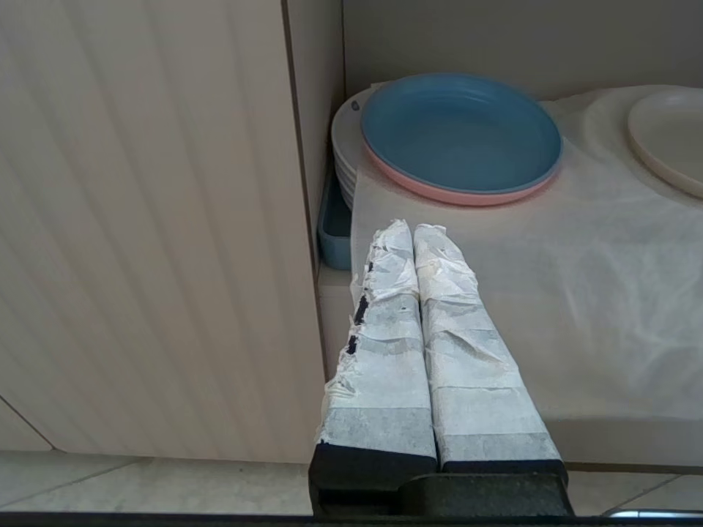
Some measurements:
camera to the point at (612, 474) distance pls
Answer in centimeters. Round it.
69
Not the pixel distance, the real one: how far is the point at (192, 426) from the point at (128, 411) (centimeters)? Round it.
8
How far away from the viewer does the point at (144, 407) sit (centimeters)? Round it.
56
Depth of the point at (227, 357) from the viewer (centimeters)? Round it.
47
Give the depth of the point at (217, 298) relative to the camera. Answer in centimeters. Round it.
41
